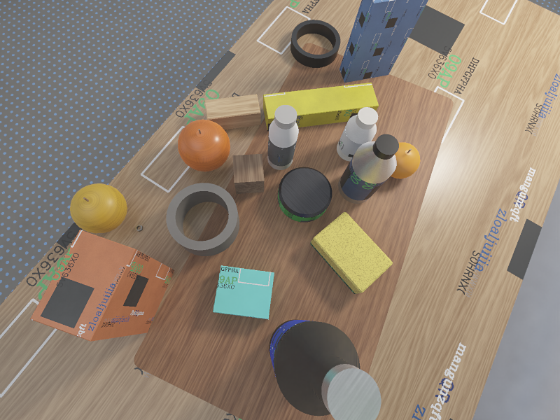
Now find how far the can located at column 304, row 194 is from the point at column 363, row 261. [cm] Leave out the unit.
13.4

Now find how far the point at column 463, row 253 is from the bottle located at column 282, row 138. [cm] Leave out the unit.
34.7

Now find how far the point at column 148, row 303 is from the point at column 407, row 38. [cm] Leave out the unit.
57.6

